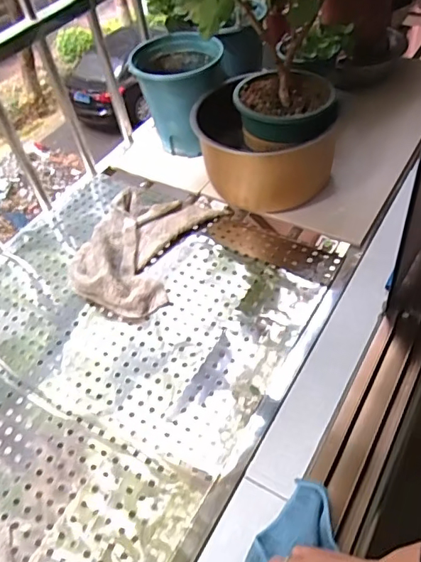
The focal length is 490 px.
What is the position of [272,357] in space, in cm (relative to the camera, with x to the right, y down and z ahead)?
(8.2, 10.1, 63.7)

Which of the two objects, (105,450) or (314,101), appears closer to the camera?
(105,450)

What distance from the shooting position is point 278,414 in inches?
23.10

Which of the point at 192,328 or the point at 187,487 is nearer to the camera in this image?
the point at 187,487

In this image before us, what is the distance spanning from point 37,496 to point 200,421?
199 mm

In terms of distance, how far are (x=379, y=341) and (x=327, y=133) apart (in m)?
0.31

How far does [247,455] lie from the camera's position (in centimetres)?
55.7

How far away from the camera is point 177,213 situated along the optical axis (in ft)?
2.65

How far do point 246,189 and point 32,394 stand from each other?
0.42 m

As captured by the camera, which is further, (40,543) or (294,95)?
(294,95)

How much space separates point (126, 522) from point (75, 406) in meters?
0.16

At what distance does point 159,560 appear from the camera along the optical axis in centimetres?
50.5

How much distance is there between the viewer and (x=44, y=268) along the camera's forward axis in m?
0.78

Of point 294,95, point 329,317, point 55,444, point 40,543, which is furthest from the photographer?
point 294,95

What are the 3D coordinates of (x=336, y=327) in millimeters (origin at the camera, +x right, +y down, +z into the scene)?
(173, 63, 657)

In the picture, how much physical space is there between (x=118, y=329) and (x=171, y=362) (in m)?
0.10

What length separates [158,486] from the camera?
55.0 centimetres

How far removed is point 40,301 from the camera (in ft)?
2.45

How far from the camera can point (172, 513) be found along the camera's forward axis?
1.741 ft

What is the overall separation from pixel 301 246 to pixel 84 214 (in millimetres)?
372

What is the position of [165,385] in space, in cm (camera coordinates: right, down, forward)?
(-5.7, 13.5, 63.6)

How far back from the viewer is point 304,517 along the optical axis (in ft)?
1.59

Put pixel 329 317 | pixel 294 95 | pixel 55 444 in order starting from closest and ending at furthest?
pixel 55 444 < pixel 329 317 < pixel 294 95
